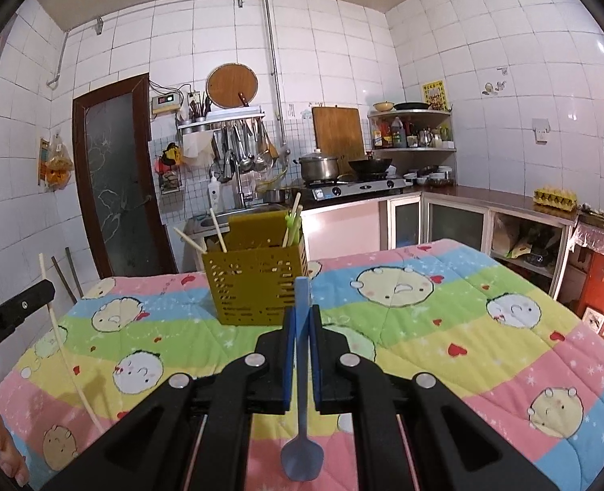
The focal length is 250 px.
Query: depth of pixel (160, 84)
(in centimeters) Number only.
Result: 124.9
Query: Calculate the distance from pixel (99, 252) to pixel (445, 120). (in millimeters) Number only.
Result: 2967
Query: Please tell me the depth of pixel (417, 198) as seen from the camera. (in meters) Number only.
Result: 1.573
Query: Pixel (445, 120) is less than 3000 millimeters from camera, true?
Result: Yes.
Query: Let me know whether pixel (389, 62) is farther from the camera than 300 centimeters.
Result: No.
